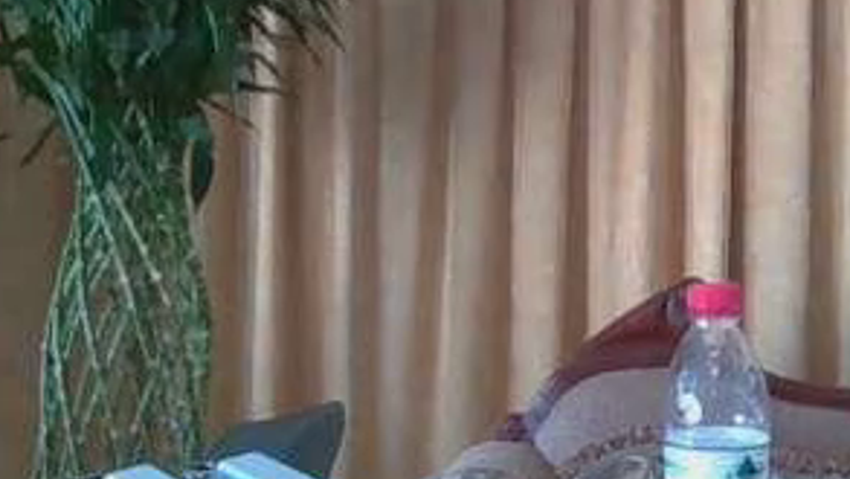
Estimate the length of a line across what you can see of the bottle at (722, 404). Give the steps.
Physical size ≈ 5.8 cm
Opposite edges: (668, 404), (767, 404)
Apparent size = 767 − 668 = 99 px
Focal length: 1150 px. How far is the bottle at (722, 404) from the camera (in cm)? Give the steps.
Depth = focal length × physical size ÷ apparent size = 1150 × 5.8 ÷ 99 = 67.4 cm
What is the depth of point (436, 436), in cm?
272.1
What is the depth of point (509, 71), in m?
2.70
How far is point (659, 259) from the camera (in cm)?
262.2
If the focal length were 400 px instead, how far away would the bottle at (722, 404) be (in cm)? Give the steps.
Depth = focal length × physical size ÷ apparent size = 400 × 5.8 ÷ 99 = 23.4 cm
